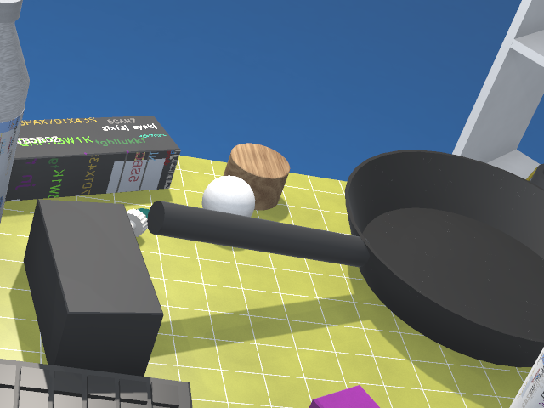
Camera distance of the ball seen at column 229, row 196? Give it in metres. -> 0.822 meters
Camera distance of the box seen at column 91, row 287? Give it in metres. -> 0.661 meters
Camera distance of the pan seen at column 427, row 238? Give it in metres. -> 0.916 meters
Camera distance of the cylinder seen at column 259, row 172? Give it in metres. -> 0.868 meters
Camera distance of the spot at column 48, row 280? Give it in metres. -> 0.682 meters
